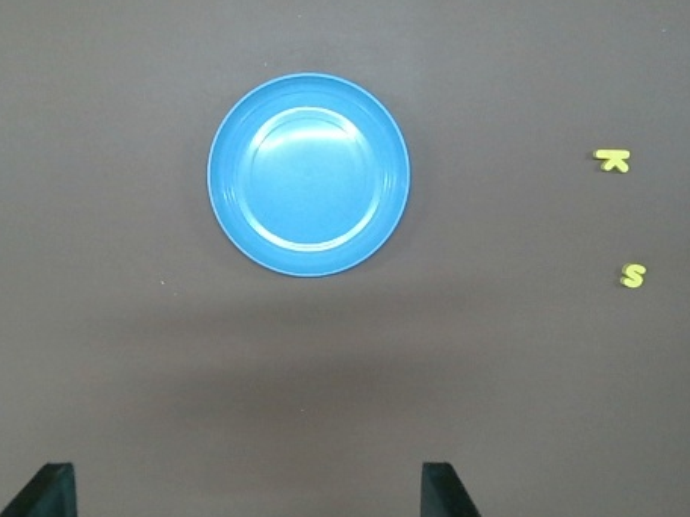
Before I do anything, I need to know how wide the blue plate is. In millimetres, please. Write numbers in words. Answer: One hundred ninety-eight millimetres
